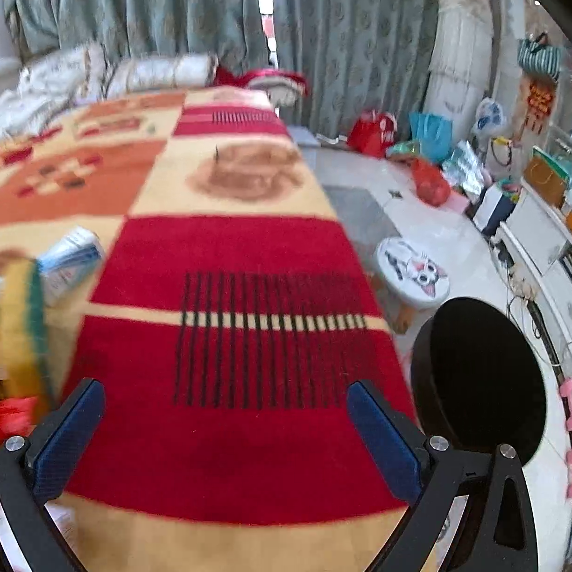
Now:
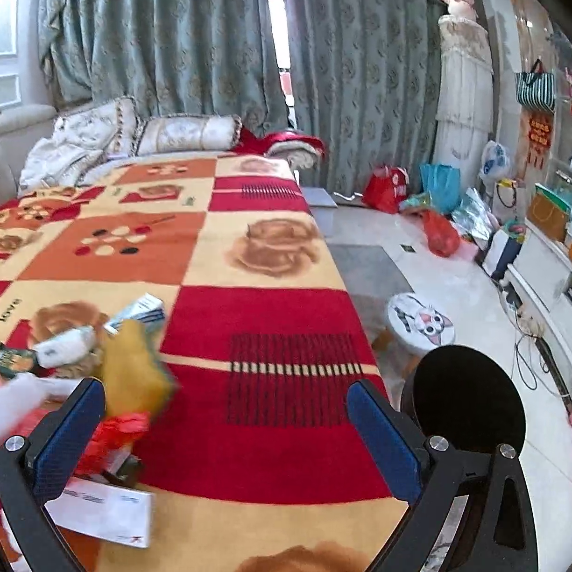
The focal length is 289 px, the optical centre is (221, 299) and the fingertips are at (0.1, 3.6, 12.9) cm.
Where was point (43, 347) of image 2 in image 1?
out of view
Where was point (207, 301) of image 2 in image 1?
[158, 234]
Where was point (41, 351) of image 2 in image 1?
out of view
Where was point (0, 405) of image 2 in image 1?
out of view
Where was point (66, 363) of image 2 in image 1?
out of view
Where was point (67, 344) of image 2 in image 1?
out of view
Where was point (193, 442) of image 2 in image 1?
[127, 432]
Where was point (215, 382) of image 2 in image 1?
[159, 341]
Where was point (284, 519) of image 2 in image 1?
[259, 543]
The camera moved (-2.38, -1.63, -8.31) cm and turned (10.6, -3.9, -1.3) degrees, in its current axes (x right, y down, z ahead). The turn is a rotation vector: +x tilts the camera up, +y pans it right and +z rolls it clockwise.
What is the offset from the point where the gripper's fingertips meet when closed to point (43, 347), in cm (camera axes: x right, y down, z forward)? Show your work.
Same point in image 1: out of view, so can't triangulate
Estimated depth ≈ 23.1 cm
Right of the camera ≈ -16.7 cm
Down from the camera ≈ 4.4 cm
Offset = (right, down, depth) - fingertips = (-16.7, 4.4, 23.1) - (0.1, 3.6, 12.9) = (-16.8, 0.8, 10.2) cm
Between the fingers? no
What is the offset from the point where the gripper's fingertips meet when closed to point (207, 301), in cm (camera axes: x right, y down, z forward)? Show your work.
Same point in image 1: (158, 234)
Lens distortion: too large to triangulate
Estimated depth ≈ 36.2 cm
Right of the camera = (x - centre x) · depth / focal length = (207 - 221) · 36.2 / 289 = -1.8 cm
Down from the camera = (y - centre y) · depth / focal length = (301 - 299) · 36.2 / 289 = 0.3 cm
Offset = (right, down, depth) - fingertips = (-1.8, 0.3, 36.2) - (0.1, 3.6, 12.9) = (-1.9, -3.3, 23.3) cm
Between the fingers? no
